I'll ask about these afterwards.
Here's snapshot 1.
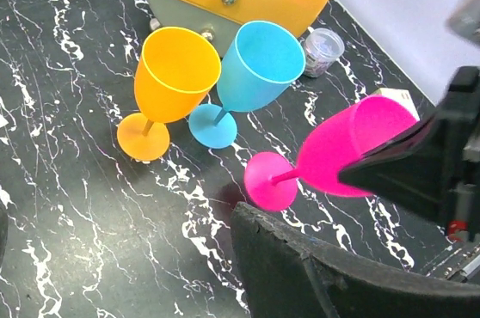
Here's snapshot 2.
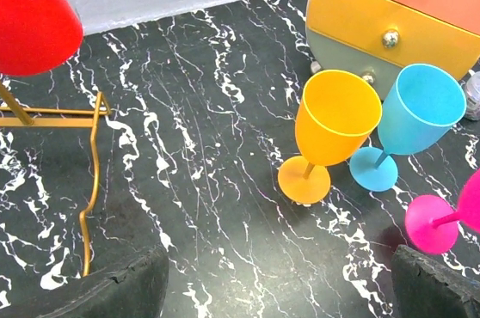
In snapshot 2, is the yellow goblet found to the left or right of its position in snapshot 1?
right
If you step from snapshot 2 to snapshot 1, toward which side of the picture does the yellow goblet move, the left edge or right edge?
left edge
